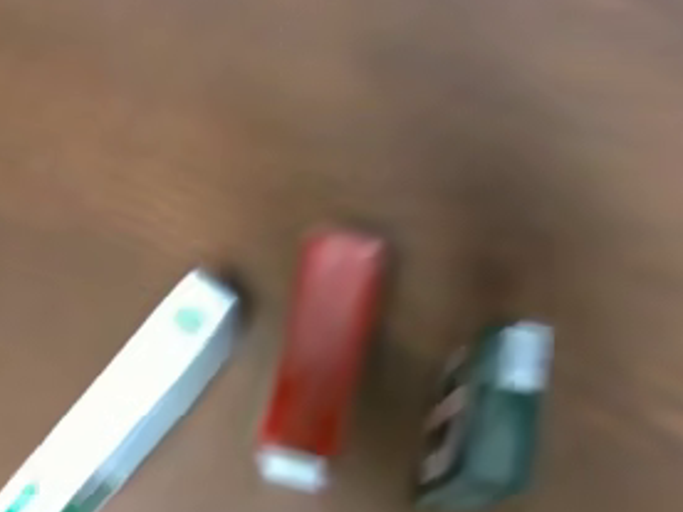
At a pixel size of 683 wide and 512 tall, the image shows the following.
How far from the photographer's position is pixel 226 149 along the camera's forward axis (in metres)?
0.415

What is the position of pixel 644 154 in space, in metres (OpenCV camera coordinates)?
(0.148, -0.049, 0.421)

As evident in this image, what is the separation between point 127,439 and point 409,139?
8.27 inches

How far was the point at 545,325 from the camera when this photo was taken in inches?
14.97

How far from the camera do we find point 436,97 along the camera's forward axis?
0.432m

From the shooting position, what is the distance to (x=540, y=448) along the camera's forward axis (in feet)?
1.166

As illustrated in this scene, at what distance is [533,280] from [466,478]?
130 mm

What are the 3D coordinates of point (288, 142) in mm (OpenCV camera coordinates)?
(-29, -58, 418)

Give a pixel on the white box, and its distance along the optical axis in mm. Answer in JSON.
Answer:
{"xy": [115, 411], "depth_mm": 302}

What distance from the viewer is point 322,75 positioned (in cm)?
43.7

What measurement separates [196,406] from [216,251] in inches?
3.09

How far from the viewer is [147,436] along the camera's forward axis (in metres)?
0.322

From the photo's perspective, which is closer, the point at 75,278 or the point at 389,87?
the point at 75,278

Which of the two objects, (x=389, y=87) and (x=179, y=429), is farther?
(x=389, y=87)

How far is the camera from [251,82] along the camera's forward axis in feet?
1.423

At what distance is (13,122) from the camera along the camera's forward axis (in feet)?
1.374

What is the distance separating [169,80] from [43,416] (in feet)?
0.629

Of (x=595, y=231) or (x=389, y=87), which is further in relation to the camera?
(x=389, y=87)
